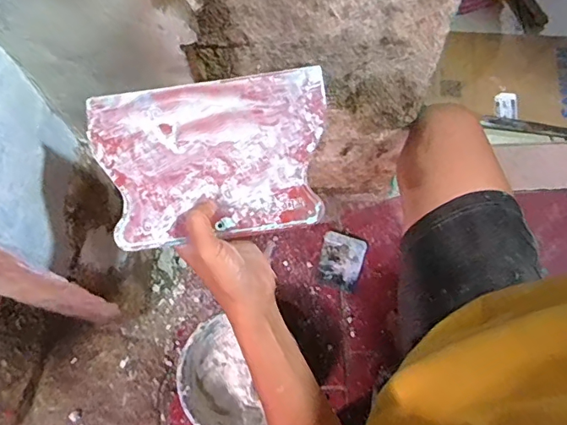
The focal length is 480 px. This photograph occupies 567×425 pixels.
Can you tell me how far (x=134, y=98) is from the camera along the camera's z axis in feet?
1.411

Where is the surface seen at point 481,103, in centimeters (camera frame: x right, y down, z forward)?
(47.6, -26.2, 115.1)

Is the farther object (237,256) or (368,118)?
(368,118)

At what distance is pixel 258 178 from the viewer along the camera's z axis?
416 millimetres

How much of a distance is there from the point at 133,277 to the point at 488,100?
89.9cm

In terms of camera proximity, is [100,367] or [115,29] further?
[100,367]

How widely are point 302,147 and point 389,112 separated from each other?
29.7 cm

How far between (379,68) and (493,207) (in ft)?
0.760

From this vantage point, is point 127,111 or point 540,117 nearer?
point 127,111

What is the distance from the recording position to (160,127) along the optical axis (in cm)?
42.5

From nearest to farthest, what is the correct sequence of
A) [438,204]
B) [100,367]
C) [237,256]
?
[237,256] < [438,204] < [100,367]

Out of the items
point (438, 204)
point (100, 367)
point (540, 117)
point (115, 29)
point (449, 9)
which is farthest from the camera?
point (540, 117)

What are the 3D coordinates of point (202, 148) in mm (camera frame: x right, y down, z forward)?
(-72, -57, 422)

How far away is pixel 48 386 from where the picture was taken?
2.726ft

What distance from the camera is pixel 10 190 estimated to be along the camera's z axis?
46.7 centimetres

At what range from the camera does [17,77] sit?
0.479m

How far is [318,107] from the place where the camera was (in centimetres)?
42.5

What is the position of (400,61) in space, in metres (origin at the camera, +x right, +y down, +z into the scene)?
(0.142, -0.183, 0.577)

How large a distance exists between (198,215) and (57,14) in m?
0.230

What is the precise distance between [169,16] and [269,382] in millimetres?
339

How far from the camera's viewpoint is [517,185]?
959mm

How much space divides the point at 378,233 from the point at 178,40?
56.2cm

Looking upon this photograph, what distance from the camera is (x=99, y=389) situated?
2.650 feet
